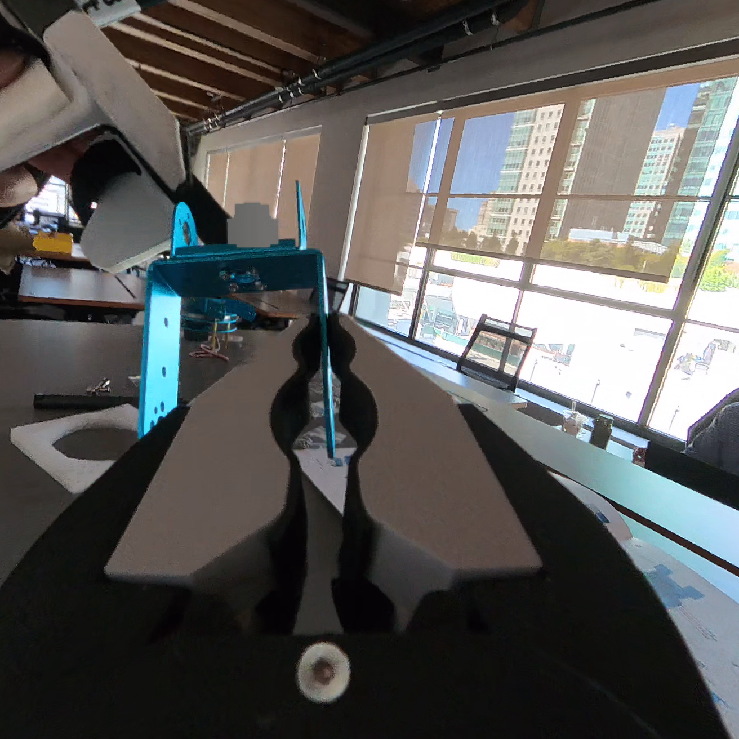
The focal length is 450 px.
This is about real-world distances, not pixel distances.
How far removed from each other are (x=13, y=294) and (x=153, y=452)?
17.181ft

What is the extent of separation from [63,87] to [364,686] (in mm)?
174

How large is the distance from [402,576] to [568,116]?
14.876 ft

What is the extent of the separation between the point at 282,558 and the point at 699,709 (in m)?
0.054

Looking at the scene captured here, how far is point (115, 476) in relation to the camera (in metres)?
0.076

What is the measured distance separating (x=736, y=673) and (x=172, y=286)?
0.413 metres

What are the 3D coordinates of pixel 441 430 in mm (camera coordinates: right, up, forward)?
(13, -12, 91)

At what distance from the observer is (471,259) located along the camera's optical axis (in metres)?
4.595

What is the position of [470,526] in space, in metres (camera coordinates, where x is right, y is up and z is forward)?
(0.015, -0.024, 0.073)

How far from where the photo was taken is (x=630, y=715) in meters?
0.053

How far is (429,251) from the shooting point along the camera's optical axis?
499.3 cm

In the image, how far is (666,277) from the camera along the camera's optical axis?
3.340 meters

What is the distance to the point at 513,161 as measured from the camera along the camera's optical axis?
4.167m

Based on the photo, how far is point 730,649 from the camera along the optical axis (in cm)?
34.3

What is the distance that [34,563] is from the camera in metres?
0.062

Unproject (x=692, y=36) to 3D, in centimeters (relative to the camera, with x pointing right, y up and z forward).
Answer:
(194.7, 204.9, 290.8)

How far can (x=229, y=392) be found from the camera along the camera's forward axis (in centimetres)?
9.7
